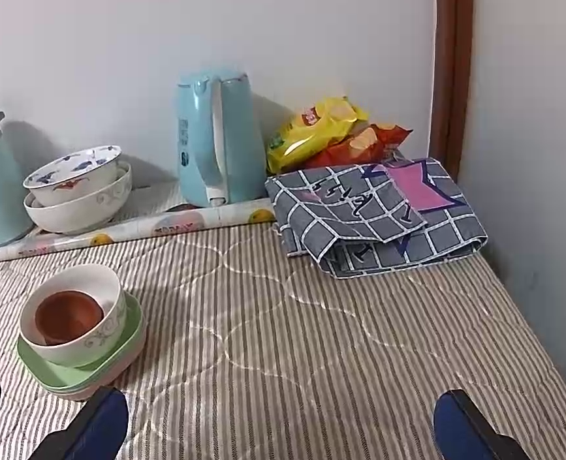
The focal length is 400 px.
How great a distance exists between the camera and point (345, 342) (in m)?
0.398

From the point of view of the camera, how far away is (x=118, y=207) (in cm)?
59.6

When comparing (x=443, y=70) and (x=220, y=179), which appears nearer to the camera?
(x=220, y=179)

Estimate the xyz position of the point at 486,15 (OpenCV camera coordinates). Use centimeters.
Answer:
(33.8, -37.4, 54.9)

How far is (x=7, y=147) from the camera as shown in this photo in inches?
22.73

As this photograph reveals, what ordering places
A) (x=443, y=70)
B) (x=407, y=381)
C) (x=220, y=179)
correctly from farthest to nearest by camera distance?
(x=443, y=70)
(x=220, y=179)
(x=407, y=381)

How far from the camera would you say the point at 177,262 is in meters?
0.526

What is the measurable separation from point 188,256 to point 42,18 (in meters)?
0.511

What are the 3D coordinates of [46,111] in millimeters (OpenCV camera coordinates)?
(-432, -233, 631)

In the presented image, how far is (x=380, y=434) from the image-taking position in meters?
0.306

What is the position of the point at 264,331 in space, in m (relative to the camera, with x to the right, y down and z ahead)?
(-0.020, 0.107, 0.417)

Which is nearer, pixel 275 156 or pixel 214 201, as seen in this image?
pixel 214 201

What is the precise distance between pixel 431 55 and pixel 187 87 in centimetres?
45.8

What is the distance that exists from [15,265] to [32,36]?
40.6cm

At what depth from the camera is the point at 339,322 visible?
0.421 meters

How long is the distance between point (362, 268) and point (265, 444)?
249 millimetres

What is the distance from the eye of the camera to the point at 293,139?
0.643 metres

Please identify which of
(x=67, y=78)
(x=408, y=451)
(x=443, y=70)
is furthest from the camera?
(x=443, y=70)

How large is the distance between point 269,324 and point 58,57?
0.588 metres

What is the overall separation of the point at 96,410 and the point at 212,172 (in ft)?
1.535

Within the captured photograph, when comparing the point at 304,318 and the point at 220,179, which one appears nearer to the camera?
the point at 304,318

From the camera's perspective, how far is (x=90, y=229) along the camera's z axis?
577 millimetres

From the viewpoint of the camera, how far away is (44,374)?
1.126 ft
